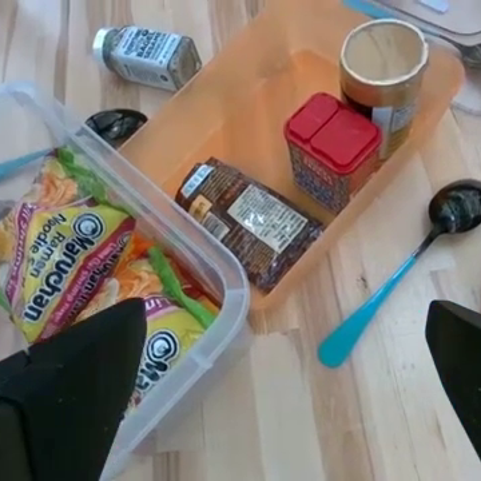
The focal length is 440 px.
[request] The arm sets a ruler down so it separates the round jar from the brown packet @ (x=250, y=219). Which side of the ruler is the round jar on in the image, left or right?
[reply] Right
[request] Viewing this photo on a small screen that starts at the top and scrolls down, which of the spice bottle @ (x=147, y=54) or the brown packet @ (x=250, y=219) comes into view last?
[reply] The brown packet
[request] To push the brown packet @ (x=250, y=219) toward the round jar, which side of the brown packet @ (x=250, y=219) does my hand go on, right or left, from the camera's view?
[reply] Left
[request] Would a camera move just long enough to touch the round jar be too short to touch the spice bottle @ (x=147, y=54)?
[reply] Yes
